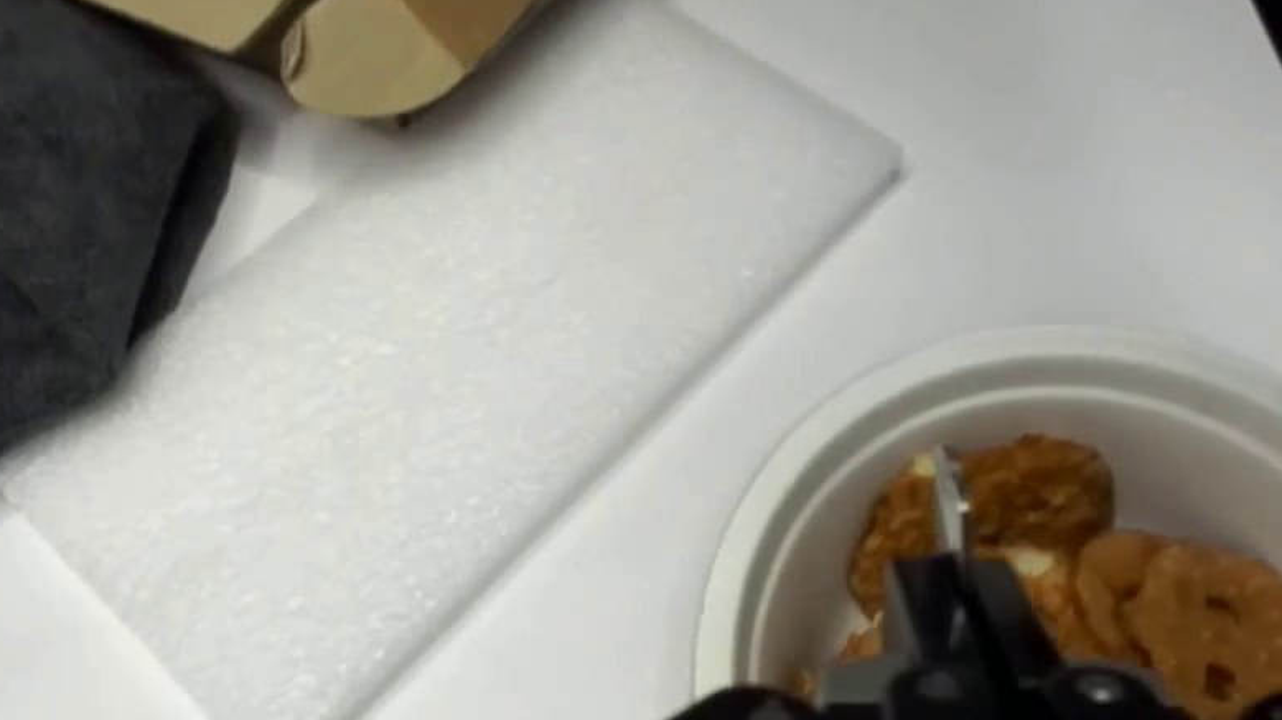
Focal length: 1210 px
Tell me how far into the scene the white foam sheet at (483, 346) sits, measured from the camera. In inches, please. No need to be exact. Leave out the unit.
12

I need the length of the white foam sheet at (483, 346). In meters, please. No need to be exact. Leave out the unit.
0.23

